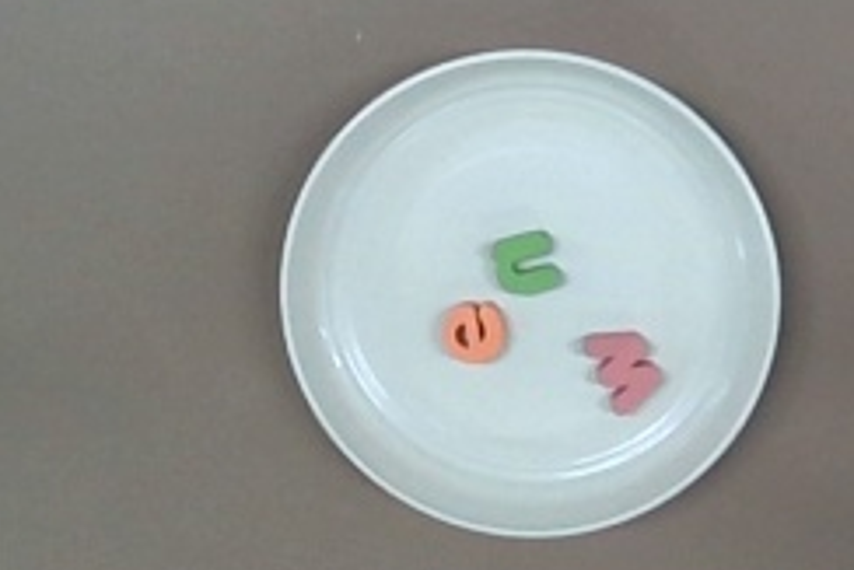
Operator: Could a parallel gripper set to 16 cm close around the beige plate at (505, 442)? (Y/N)
Robot: N
